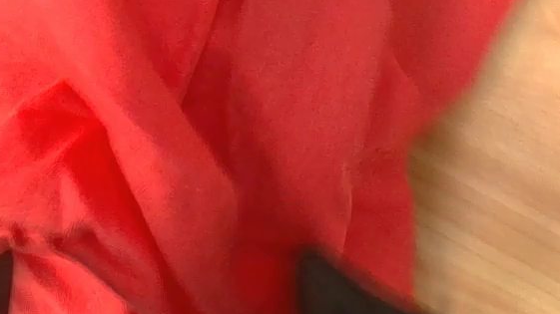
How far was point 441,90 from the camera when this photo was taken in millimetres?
211

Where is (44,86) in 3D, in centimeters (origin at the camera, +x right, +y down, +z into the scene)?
(-4.5, -1.4, 11.8)

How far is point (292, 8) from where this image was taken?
0.151 meters

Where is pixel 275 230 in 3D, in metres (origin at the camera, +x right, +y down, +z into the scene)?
(-0.002, 0.016, 0.140)

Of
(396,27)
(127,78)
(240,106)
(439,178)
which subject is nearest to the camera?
(127,78)

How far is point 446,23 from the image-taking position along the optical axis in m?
0.207

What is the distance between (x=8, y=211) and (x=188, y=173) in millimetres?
35

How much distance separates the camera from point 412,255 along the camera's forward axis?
0.737ft

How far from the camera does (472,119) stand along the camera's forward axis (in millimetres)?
225

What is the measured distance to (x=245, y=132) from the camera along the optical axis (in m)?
0.138

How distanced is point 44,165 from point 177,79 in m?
0.032

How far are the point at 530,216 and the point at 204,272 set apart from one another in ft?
0.459

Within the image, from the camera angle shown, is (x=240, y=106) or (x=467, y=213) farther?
(x=467, y=213)

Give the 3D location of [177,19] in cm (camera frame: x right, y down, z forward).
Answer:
(-2.1, -2.8, 13.0)

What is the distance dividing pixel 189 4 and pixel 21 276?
0.227 feet

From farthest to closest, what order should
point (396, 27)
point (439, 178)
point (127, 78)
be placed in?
1. point (439, 178)
2. point (396, 27)
3. point (127, 78)

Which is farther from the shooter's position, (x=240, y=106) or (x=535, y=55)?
(x=535, y=55)

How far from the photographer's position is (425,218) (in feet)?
0.765

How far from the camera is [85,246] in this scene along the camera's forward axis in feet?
0.381

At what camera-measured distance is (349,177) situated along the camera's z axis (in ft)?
0.504

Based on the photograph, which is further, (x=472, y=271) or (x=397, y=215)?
(x=472, y=271)

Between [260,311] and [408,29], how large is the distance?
4.23 inches
